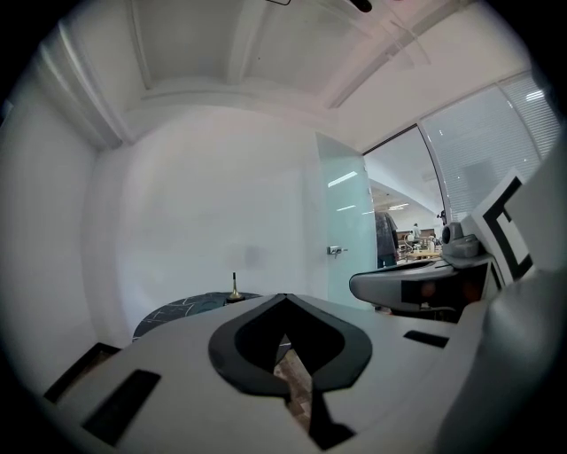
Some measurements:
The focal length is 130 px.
the spot at pixel (337, 123) depth beyond the spot at pixel (162, 200) (m)	0.90
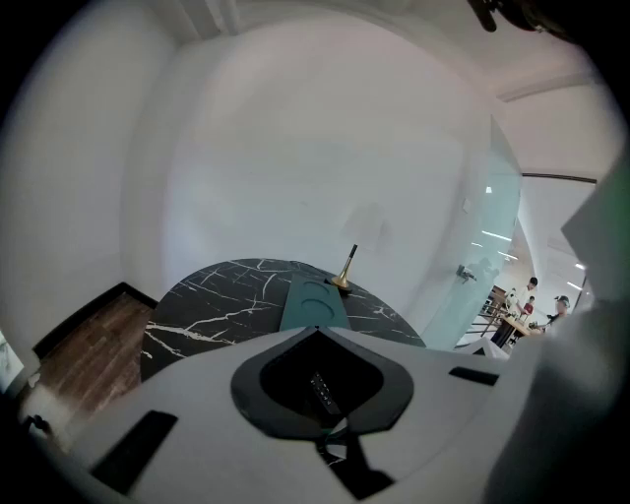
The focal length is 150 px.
the spot at pixel (332, 223) depth beyond the spot at pixel (273, 363) (m)	0.66
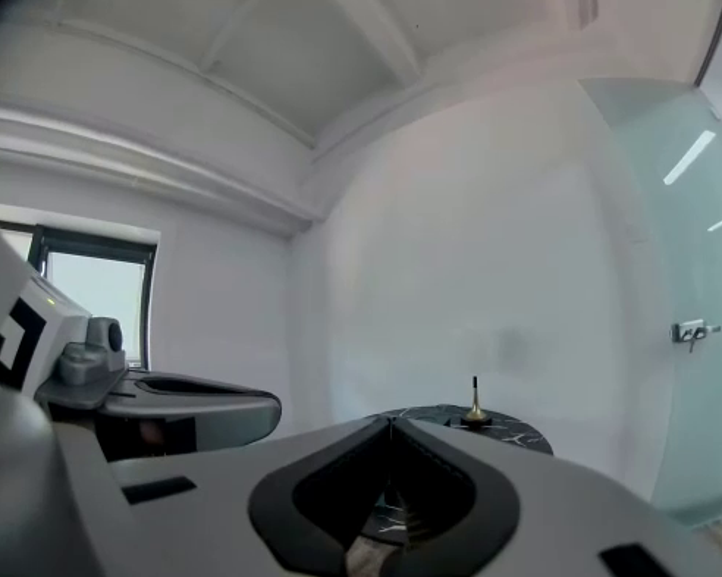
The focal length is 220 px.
the spot at pixel (239, 244) depth beyond the spot at pixel (575, 378) (m)	1.09
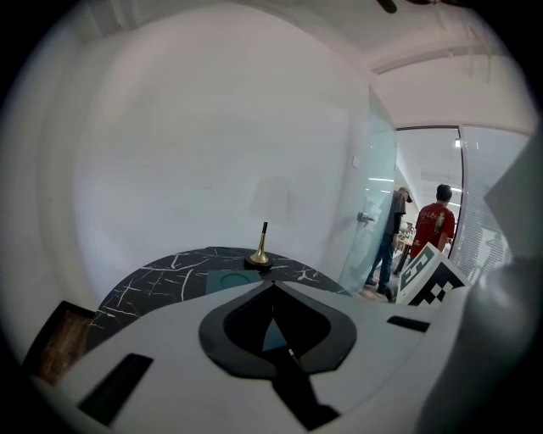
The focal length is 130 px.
the spot at pixel (331, 113) depth beyond the spot at pixel (256, 276) (m)	0.36
